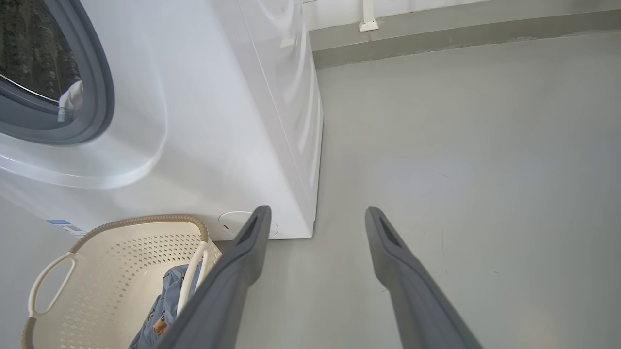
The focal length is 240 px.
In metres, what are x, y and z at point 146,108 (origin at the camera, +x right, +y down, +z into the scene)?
(-0.184, -0.073, 0.262)

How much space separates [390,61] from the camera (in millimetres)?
827

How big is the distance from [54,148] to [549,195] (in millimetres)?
816

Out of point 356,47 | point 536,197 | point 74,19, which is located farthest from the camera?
point 356,47

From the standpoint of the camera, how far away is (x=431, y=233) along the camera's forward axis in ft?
1.376

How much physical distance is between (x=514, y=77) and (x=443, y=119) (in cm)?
26.9

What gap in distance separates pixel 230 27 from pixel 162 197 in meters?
0.291

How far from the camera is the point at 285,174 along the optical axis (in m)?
0.314

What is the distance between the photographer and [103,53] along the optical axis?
0.714 feet

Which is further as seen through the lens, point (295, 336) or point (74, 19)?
point (295, 336)

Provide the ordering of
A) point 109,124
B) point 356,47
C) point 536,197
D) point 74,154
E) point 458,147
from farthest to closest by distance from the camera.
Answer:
point 356,47 → point 458,147 → point 536,197 → point 74,154 → point 109,124

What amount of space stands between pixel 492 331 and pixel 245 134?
16.35 inches

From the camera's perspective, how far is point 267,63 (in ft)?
0.893

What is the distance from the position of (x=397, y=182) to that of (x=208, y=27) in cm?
43.9

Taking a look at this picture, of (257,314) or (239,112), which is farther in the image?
(257,314)

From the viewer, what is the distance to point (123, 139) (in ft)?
1.001

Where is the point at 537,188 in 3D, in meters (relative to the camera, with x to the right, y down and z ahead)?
(0.422, 0.028, 0.423)

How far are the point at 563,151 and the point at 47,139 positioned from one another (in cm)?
89.7

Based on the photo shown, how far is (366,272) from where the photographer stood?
0.401m

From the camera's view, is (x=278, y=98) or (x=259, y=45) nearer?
(x=259, y=45)

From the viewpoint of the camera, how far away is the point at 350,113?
689mm

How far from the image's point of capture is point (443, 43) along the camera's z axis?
2.597 ft

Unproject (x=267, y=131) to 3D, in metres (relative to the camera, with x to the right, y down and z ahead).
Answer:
(-0.047, -0.047, 0.262)
